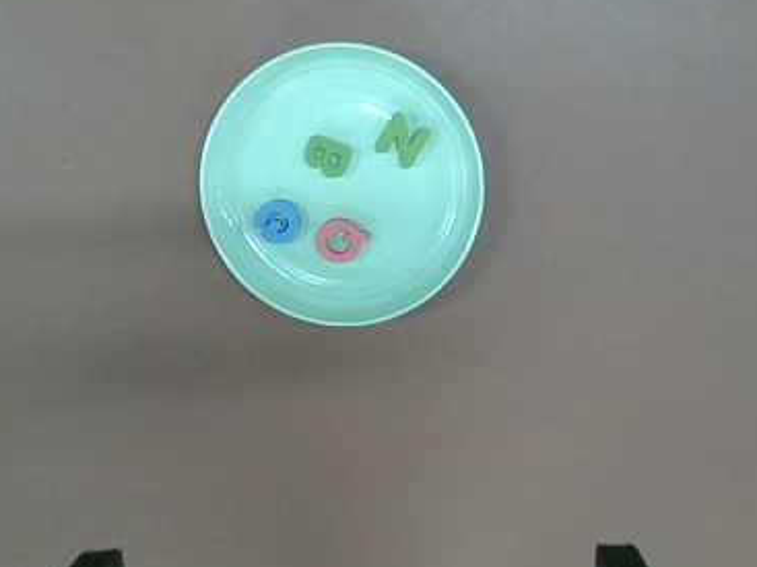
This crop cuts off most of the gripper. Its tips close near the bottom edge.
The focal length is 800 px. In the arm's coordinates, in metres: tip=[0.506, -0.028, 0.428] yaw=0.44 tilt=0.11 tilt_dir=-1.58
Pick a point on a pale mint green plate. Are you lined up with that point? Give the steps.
Pale mint green plate: pixel (341, 132)
Spot straight below the gripper: (420, 227)
Error right in the image ≈ -0.055 m
Error up in the image ≈ 0.068 m
Image right, in the arm's axes = (cos(yaw), sin(yaw)) = (cos(0.44), sin(0.44)) = (0.905, 0.426)
Image up, in the arm's axes = (-sin(yaw), cos(yaw)) = (-0.426, 0.905)
Move = error right * image right + error up * image up = -0.055 * (0.905, 0.426) + 0.068 * (-0.426, 0.905) = (-0.079, 0.038) m
New position = tip + move = (0.506, -0.028) + (-0.079, 0.038) = (0.427, 0.010) m
Length of the move = sqrt((-0.079)^2 + 0.038^2) = 0.088 m
Lined up (within 0.02 m)? 0.088 >= 0.02, so no
